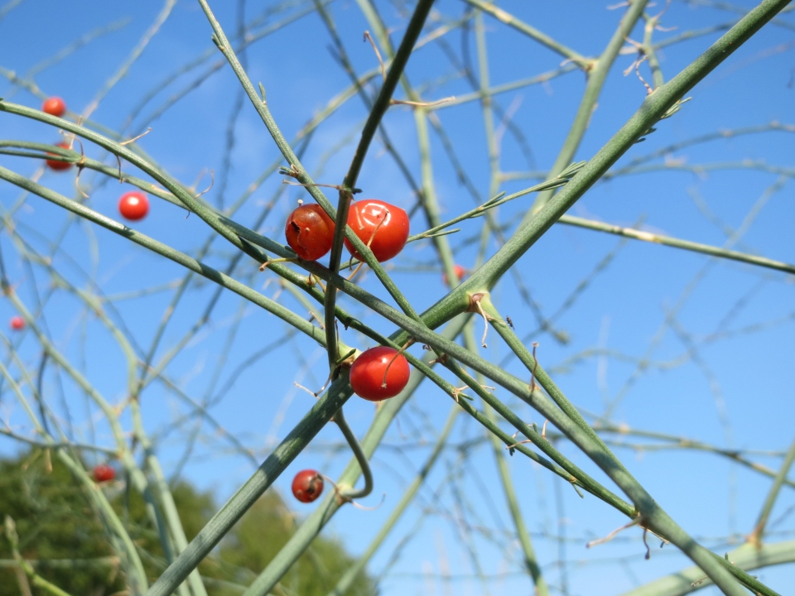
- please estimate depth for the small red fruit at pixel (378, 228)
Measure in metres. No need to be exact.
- 0.10 metres.
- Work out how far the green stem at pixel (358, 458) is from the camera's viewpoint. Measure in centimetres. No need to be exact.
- Looks like 12 centimetres.
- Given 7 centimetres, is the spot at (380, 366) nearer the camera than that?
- No
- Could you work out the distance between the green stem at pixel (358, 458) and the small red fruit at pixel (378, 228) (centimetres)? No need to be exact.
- 4 centimetres or so.
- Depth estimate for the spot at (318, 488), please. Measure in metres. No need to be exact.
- About 0.14 metres.
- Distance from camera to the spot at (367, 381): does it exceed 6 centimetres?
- Yes
